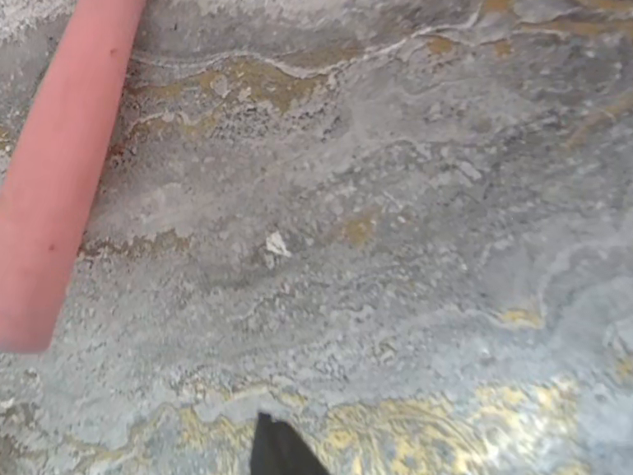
distance between the spot at pixel column 280, row 295 and the purple shovel located at column 67, row 128: 7.2 centimeters
camera range to the purple shovel located at column 67, row 128: 12.9 centimeters
distance camera to the spot at pixel column 59, row 86: 13.0 centimeters
estimated depth of the spot at pixel column 334, row 285: 16.1 centimeters
the spot at pixel column 280, row 295 z distance from camera: 16.1 centimeters
camera-to-spot at pixel column 627, row 76 distance: 15.5 centimeters
the spot at pixel column 104, row 255 depth value: 16.0 centimeters
